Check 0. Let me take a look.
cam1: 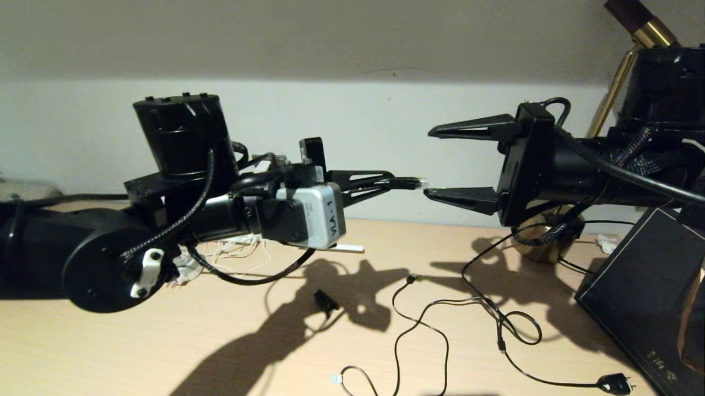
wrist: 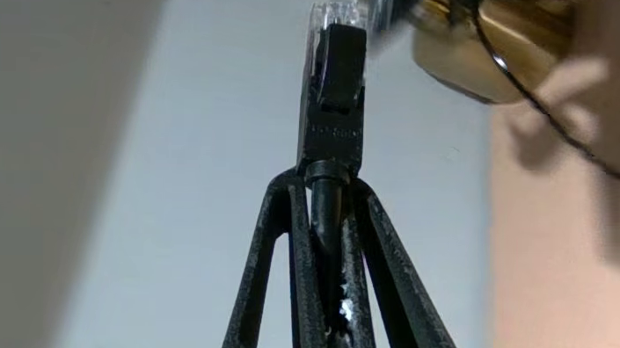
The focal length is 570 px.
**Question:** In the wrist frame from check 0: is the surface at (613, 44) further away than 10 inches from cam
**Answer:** Yes

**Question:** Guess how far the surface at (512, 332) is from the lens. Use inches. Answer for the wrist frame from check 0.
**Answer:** 23 inches

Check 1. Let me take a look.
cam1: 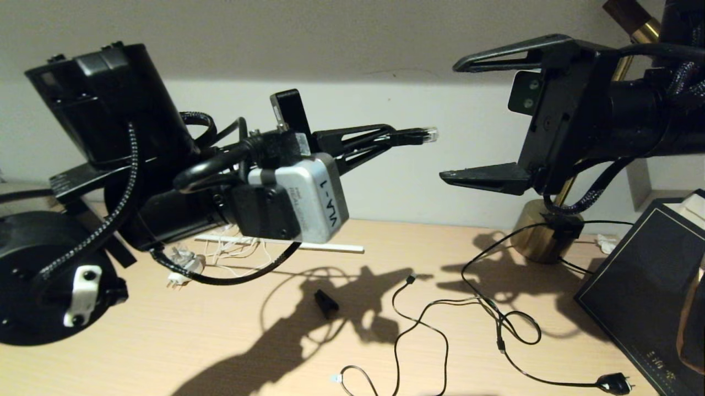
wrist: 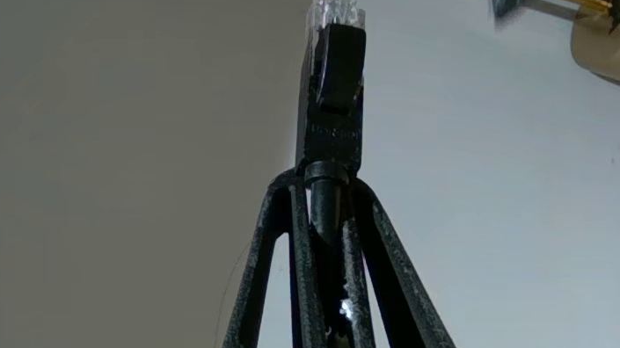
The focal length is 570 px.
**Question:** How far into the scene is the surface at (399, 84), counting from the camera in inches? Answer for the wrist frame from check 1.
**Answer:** 22 inches

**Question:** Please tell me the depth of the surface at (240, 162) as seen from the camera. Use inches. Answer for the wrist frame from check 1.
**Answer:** 19 inches

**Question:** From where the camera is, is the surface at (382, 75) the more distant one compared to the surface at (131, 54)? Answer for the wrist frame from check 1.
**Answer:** Yes

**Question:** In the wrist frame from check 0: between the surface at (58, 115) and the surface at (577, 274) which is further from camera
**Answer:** The surface at (577, 274)

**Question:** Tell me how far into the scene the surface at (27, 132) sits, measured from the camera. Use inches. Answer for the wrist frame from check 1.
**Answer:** 17 inches

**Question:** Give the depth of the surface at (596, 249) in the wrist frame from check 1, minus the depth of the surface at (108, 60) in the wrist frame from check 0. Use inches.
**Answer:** 4 inches

